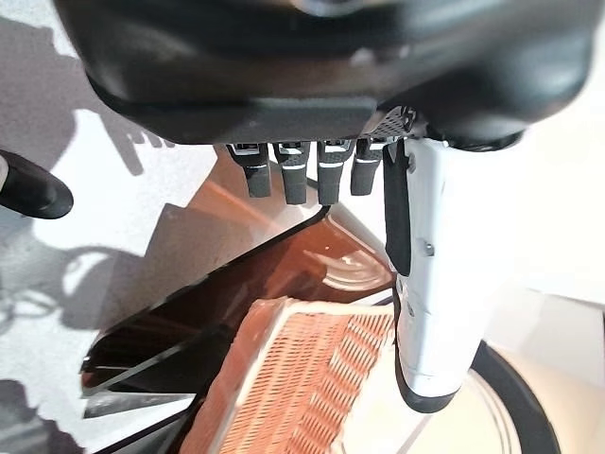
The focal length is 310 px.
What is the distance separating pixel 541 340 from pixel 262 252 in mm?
895

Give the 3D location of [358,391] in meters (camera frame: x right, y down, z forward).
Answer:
(0.056, 0.214, 0.389)

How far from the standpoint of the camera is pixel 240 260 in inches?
12.92

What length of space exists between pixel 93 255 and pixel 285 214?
335 mm

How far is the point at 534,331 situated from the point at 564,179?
507 millimetres

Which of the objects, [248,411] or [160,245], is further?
[160,245]

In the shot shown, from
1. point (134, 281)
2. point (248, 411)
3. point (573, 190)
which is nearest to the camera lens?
point (248, 411)

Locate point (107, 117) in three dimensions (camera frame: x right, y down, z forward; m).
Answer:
(-0.264, -0.134, 0.383)

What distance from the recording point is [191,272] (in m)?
0.51

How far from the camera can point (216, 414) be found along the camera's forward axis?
0.786ft

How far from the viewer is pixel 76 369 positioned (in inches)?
16.57

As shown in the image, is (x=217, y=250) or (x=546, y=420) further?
(x=217, y=250)

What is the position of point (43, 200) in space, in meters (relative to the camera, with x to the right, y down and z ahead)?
(-0.310, -0.026, 0.344)

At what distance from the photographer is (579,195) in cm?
97.3

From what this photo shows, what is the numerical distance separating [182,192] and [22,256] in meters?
0.20

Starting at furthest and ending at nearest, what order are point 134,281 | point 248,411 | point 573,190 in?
point 573,190 → point 134,281 → point 248,411

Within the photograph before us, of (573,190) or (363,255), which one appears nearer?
(363,255)

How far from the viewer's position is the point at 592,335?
0.81 m

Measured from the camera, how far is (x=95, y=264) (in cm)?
41.3

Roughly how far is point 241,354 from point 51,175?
314 millimetres

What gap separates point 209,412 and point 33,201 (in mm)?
305

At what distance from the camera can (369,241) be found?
0.37 metres

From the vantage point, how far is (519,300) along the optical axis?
103.7 cm
